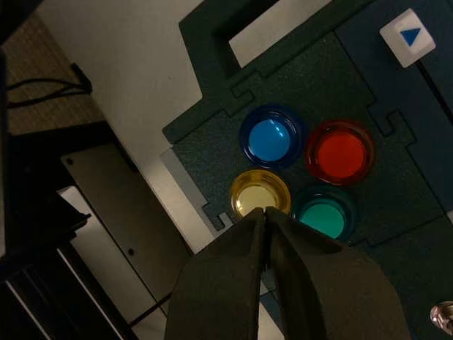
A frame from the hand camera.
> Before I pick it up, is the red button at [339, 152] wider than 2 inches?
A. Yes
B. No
B.
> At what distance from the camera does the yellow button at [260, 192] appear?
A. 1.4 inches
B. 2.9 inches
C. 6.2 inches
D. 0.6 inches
C.
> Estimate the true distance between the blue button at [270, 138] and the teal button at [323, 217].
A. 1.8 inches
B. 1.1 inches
A.
